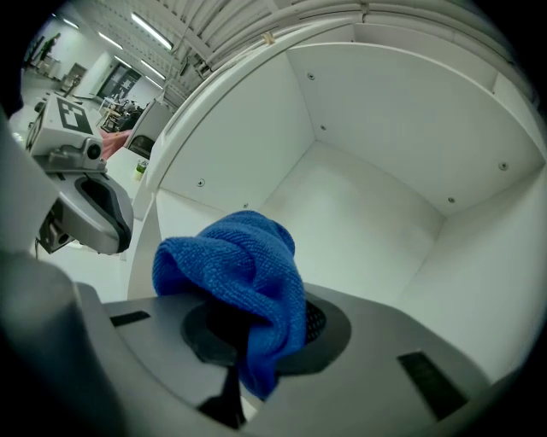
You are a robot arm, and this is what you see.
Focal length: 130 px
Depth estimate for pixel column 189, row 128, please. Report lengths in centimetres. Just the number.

13.6

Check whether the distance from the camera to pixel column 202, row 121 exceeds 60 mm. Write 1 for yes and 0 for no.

1

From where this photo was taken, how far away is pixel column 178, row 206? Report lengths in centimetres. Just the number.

16.4

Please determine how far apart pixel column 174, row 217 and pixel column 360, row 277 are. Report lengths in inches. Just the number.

13.2

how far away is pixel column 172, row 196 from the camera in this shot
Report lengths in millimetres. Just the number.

167

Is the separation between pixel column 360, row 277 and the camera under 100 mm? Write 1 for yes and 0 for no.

0

